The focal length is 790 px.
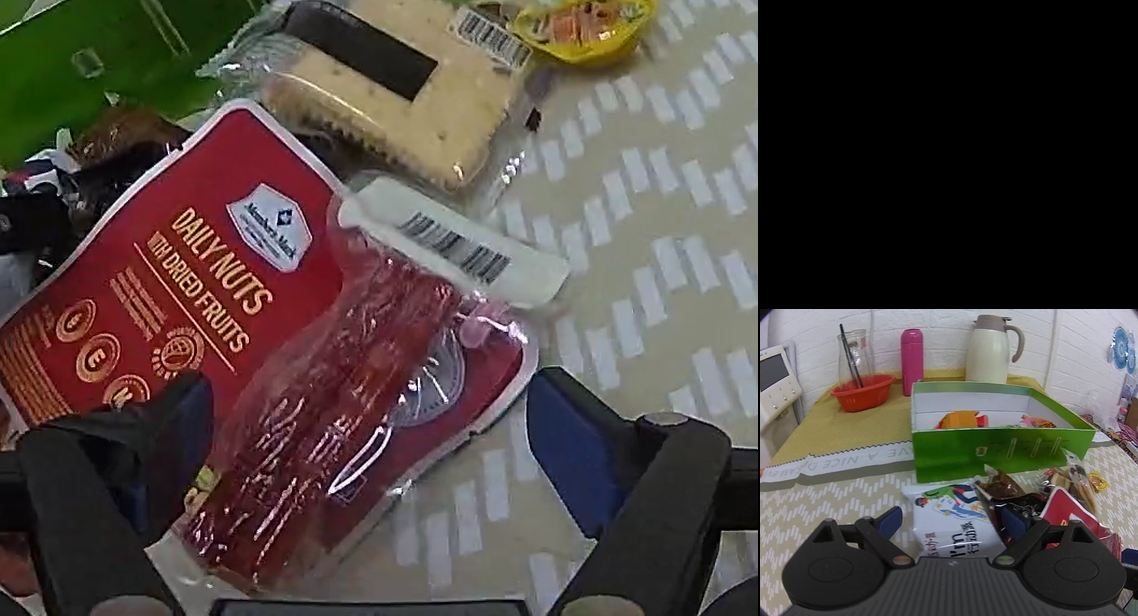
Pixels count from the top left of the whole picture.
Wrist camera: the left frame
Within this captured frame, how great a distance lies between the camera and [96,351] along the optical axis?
0.206 m

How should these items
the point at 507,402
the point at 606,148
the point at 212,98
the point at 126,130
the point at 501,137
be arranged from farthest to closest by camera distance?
1. the point at 212,98
2. the point at 126,130
3. the point at 501,137
4. the point at 606,148
5. the point at 507,402

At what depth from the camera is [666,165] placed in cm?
19.8

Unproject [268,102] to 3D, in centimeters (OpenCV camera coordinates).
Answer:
(-3.1, -5.7, 22.0)

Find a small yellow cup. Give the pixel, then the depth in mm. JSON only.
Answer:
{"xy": [590, 19], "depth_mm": 221}

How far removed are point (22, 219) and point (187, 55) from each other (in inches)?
4.18

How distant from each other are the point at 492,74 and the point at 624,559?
0.583 ft

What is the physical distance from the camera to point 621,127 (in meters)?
0.213

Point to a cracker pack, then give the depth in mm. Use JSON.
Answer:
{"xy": [401, 79], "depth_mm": 214}

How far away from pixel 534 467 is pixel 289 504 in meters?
0.050

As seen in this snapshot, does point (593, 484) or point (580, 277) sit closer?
point (593, 484)

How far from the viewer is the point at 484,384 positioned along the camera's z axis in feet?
0.544

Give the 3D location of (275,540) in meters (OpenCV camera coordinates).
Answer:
(-0.020, 0.047, 0.155)

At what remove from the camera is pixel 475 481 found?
0.168m

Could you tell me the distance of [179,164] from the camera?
227 millimetres

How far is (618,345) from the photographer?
0.566ft

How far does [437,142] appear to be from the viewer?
0.210 m

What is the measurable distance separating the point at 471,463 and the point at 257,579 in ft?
0.168

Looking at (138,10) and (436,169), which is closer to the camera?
(436,169)
